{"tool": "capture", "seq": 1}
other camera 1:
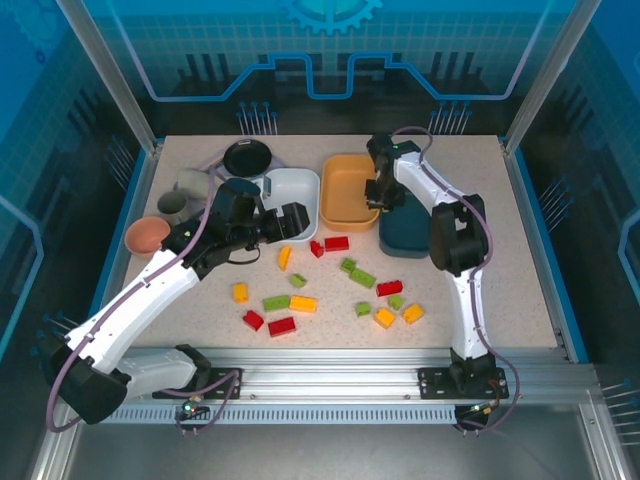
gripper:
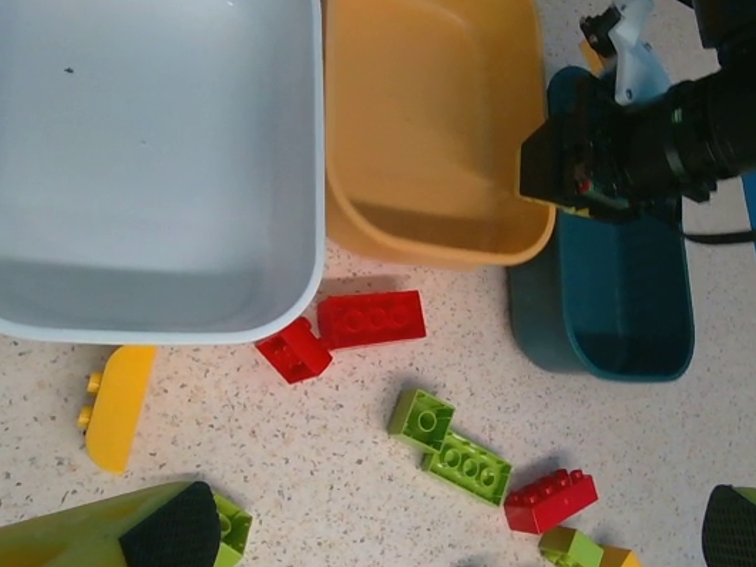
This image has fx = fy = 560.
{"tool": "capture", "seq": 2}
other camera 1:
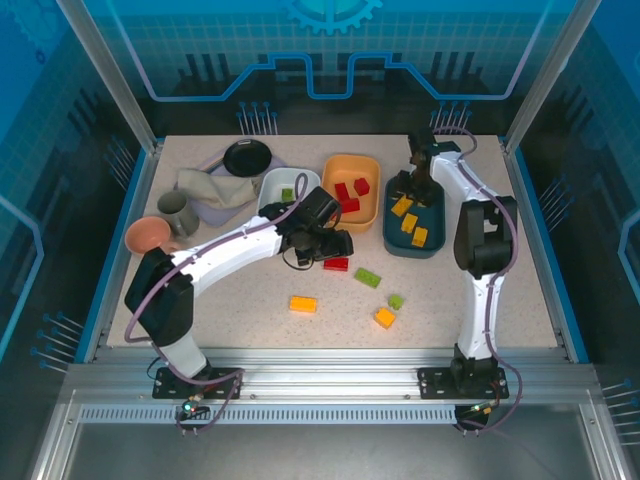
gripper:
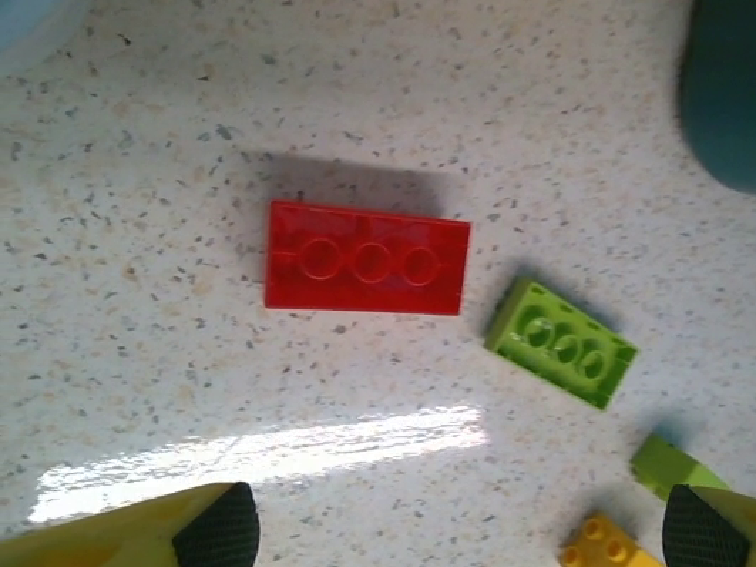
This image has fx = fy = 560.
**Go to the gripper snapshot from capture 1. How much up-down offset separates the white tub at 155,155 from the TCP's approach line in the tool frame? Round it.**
1 centimetre up

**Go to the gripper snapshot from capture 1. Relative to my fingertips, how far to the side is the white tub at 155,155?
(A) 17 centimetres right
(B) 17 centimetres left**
B

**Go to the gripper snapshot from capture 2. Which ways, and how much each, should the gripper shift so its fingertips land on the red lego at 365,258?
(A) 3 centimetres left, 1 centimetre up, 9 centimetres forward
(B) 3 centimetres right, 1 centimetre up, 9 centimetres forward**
A

